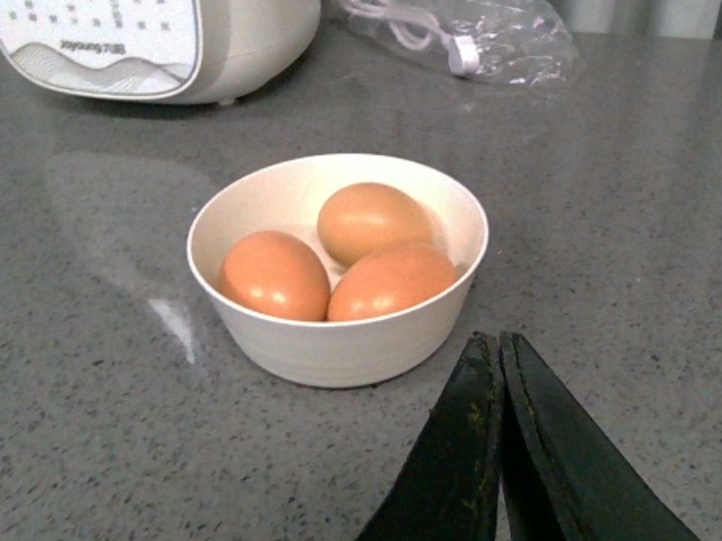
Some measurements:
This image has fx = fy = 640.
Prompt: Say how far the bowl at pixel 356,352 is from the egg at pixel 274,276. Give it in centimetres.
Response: 4.3 cm or so.

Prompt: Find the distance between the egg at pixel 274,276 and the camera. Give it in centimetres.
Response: 23.6 cm, roughly.

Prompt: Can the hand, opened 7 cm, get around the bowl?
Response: No

